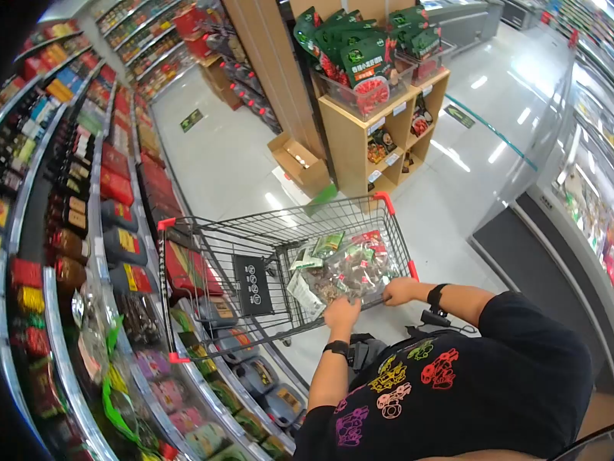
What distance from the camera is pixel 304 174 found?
1.247 meters

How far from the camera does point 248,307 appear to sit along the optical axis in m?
0.804

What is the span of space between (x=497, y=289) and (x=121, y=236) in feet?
6.992

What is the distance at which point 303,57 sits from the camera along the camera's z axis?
2.163ft

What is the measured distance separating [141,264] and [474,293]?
1.246 m

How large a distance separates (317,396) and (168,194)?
171.5cm

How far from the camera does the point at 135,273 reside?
2.732 ft

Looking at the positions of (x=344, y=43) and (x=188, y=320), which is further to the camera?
(x=188, y=320)

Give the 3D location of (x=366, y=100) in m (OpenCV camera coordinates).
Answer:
(0.183, -0.424, 0.667)

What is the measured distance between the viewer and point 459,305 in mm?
376

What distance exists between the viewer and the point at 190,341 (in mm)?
886

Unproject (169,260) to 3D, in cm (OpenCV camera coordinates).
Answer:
(-72.7, 15.6, 108.7)

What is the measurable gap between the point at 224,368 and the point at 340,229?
2.621ft

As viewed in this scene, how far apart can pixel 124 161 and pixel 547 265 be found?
4292 millimetres

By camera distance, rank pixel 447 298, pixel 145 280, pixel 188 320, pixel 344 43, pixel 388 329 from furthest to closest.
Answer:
pixel 388 329 → pixel 188 320 → pixel 145 280 → pixel 344 43 → pixel 447 298

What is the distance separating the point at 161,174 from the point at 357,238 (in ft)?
5.745

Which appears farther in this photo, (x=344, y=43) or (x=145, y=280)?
(x=145, y=280)

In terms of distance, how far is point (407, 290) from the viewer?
20.88 inches

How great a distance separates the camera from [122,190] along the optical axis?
1.105 meters

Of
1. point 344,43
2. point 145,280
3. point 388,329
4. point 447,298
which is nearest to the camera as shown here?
point 447,298

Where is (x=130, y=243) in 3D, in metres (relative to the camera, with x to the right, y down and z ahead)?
(-0.859, 0.061, 0.911)

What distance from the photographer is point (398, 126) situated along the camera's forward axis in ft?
3.336
